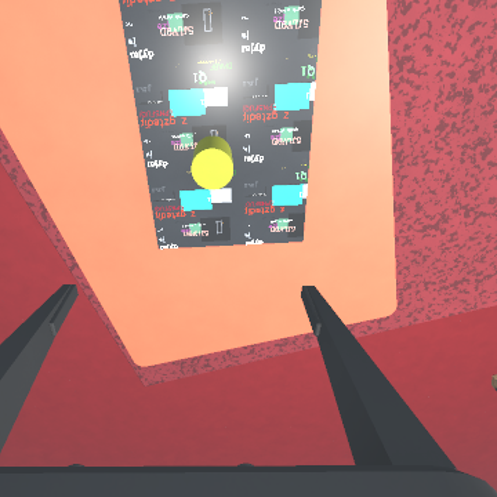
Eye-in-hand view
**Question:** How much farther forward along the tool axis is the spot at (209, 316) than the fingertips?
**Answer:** Around 9.7 inches to go.

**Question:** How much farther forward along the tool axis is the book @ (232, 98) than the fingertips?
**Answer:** Around 8.5 inches to go.

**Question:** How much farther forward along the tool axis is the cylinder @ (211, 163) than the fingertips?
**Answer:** Around 6.8 inches to go.

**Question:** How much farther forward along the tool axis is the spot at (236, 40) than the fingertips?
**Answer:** Around 8.5 inches to go.

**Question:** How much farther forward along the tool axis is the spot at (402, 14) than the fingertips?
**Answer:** Around 9.5 inches to go.

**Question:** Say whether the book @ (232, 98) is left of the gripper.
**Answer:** no

